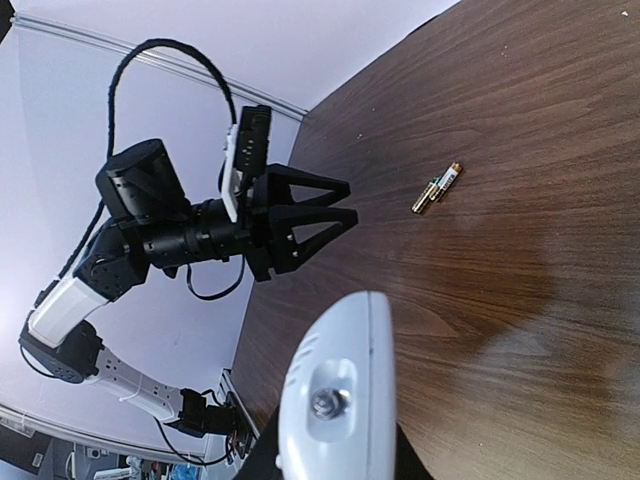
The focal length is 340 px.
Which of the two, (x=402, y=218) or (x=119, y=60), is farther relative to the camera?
(x=119, y=60)

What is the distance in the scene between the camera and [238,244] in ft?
0.970

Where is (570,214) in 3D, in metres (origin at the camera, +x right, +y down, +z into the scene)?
(0.169, -0.016, 0.191)

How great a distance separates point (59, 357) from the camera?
13.87 inches

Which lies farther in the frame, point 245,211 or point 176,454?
point 176,454

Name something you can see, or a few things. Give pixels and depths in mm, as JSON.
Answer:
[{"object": "remote control", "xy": [335, 401], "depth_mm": 57}]

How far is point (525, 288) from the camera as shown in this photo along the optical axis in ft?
0.690

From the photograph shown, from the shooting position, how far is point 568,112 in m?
0.205

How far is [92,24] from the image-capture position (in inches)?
24.16

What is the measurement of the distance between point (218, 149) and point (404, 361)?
2.354 feet

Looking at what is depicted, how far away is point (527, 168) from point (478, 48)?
182 mm

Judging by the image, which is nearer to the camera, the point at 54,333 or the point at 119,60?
the point at 54,333

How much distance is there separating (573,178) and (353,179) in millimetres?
335

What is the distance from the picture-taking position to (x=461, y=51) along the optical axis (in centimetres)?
34.5

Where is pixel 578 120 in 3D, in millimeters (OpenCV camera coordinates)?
(192, -89, 196)

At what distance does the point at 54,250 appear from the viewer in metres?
0.639

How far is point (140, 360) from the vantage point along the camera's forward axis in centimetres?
72.5

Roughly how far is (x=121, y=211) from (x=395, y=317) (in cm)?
28.1
